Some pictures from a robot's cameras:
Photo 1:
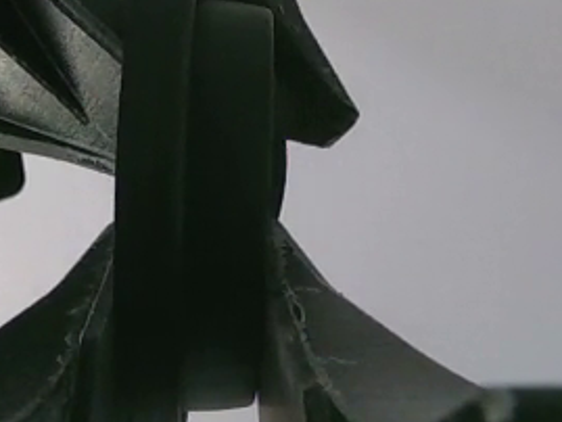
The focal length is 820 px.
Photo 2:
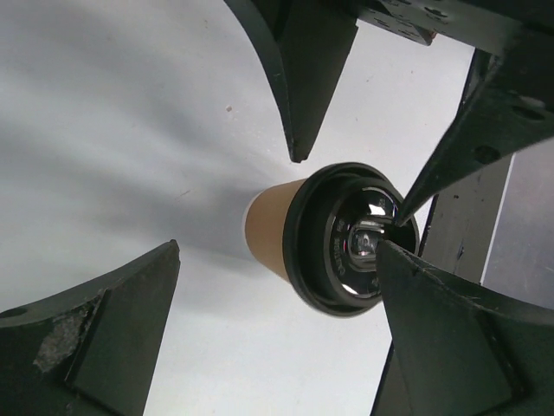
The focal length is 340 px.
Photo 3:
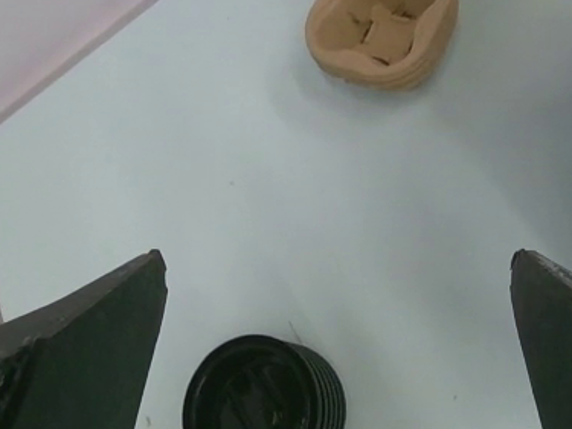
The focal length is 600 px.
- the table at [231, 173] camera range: 20.4 inches
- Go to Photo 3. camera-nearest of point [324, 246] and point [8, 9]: point [324, 246]
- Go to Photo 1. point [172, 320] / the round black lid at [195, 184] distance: 0.7 inches
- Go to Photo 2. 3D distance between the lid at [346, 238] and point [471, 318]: 4.1 inches
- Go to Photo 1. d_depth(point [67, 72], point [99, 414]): 2.7 inches
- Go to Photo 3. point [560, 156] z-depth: 15.9 inches
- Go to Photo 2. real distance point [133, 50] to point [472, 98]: 8.1 inches
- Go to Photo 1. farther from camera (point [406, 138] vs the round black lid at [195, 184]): point [406, 138]
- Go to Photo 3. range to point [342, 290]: 17.5 inches
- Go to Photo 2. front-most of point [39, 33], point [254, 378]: point [39, 33]
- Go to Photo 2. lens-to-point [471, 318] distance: 3.0 inches
